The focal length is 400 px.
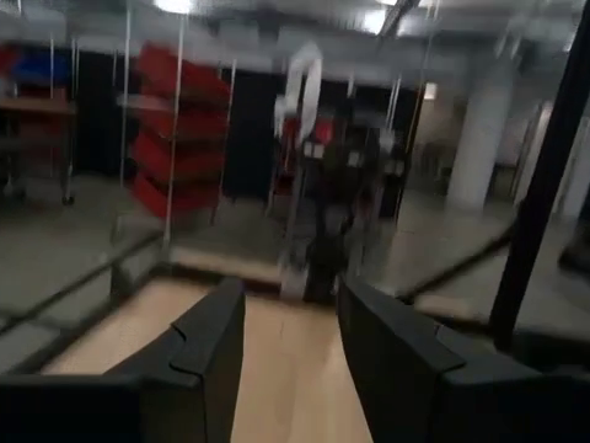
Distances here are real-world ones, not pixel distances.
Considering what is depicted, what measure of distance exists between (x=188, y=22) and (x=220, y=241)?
8.430 feet

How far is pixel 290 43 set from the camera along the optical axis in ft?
14.950

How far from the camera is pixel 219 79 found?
376.9 centimetres

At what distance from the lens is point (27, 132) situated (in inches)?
146.86

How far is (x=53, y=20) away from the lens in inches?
171.51

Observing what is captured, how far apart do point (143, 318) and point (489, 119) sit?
5.388 m

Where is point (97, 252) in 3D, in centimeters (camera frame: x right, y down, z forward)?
(-151.1, 24.0, 291.6)

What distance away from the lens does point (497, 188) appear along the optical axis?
18.208ft

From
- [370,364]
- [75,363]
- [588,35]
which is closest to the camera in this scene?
[370,364]

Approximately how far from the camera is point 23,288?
7.190 ft

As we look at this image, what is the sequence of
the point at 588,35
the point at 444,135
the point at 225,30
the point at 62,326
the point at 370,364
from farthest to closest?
the point at 444,135 → the point at 225,30 → the point at 62,326 → the point at 588,35 → the point at 370,364

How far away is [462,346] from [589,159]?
20.491ft

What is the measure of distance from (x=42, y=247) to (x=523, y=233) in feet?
10.126

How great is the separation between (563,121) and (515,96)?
5.087 m

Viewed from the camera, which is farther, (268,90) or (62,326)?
(268,90)

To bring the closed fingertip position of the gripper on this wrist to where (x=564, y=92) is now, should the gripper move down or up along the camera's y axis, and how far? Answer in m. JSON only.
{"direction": "up", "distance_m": 0.233}

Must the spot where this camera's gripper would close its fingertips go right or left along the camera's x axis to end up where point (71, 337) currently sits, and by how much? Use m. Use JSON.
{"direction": "left", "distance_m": 0.345}

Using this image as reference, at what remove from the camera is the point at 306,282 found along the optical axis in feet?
3.027

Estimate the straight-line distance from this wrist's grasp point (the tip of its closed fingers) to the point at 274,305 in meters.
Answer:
0.747

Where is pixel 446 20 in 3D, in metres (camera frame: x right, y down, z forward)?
(1.739, -2.319, 4.754)

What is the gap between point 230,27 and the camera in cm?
441.5

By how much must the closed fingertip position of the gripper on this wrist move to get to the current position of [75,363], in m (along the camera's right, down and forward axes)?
(-0.315, 0.184, 0.431)

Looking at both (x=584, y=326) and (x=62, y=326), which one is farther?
(x=584, y=326)

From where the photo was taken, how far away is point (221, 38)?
4.456 m

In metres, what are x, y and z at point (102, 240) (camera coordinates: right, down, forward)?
(-1.595, 0.158, 3.161)

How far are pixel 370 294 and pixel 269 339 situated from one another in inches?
25.21
